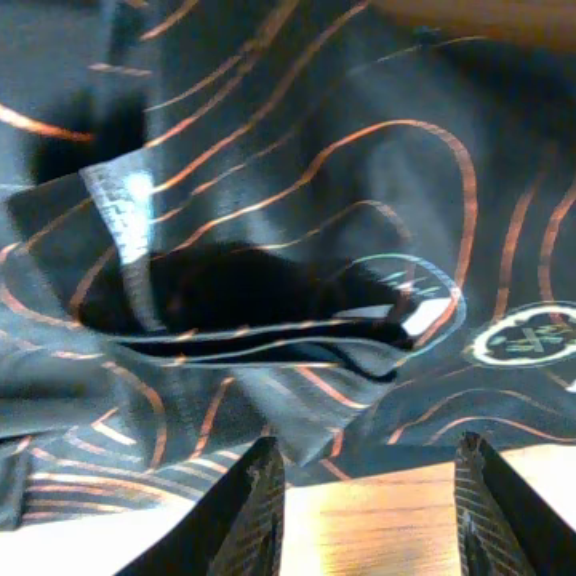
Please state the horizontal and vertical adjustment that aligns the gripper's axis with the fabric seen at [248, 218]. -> The gripper should go 31 mm to the left and 31 mm up.
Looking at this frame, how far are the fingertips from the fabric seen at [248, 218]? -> About 73 mm from the fabric seen at [248, 218].
